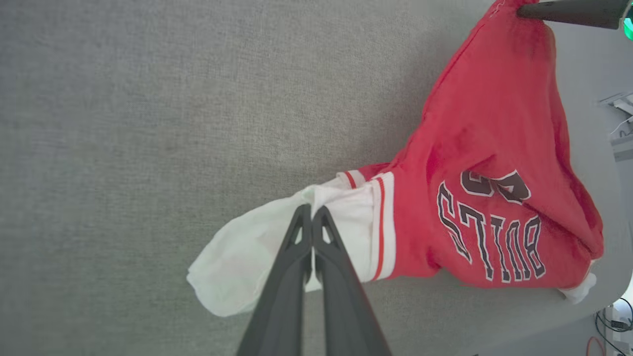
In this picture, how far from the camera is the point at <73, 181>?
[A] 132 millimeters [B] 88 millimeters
A
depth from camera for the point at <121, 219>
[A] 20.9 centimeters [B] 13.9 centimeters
B
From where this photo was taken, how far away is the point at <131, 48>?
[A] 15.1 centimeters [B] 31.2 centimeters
A
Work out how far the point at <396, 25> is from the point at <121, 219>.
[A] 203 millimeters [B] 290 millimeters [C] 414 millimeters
B
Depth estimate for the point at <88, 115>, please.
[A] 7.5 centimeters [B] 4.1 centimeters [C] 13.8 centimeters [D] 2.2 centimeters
C
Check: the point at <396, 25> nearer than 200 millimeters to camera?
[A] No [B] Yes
A
